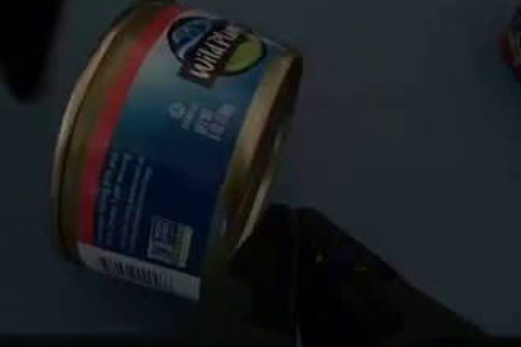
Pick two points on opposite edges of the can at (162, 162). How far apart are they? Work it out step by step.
Physical size ~ 7.5 cm
Edges: (124, 277), (211, 15)
Apparent size = sqrt((211 - 124)**2 + (277 - 15)**2) = 276 px
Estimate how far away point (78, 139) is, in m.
0.126
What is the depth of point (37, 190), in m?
0.196
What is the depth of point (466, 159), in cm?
21.4
